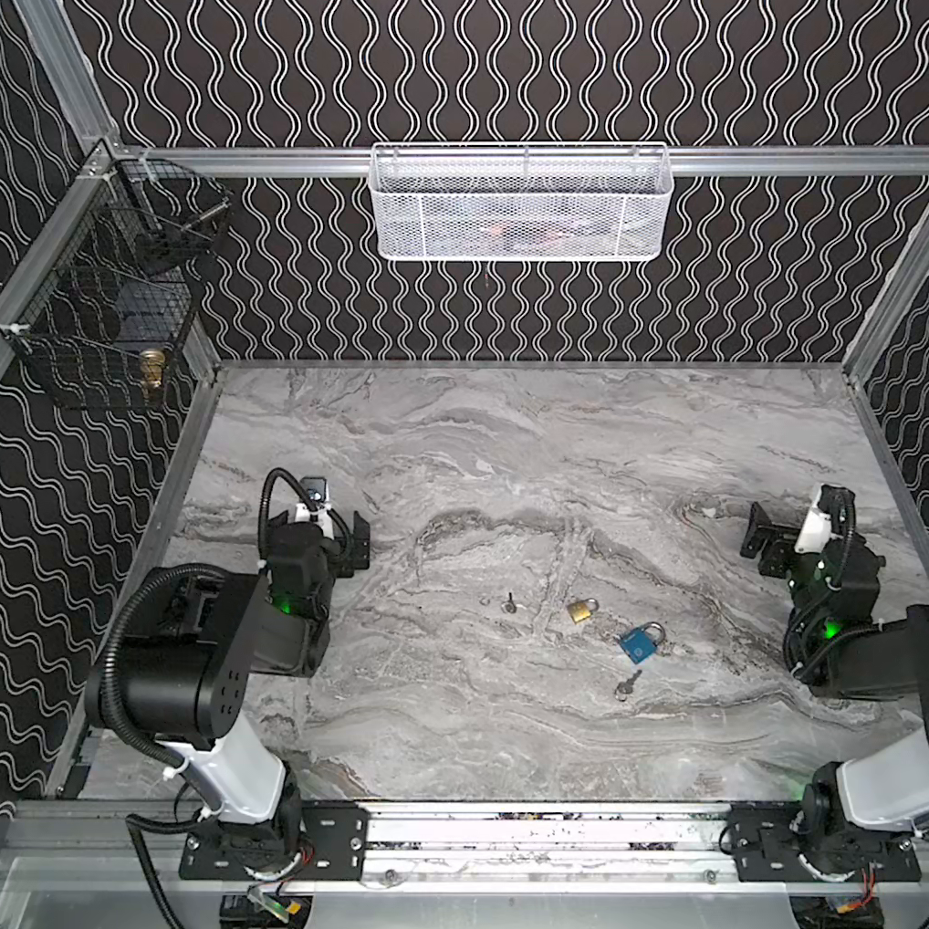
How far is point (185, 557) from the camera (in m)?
0.987
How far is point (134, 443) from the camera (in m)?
1.028
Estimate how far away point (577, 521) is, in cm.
102.1
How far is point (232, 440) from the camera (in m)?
1.119
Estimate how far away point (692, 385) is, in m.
1.198
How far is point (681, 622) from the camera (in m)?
0.925
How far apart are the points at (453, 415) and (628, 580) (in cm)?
40.2
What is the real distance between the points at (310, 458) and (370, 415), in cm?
12.3
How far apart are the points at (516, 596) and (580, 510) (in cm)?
17.3
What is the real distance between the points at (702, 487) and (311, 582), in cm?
61.4
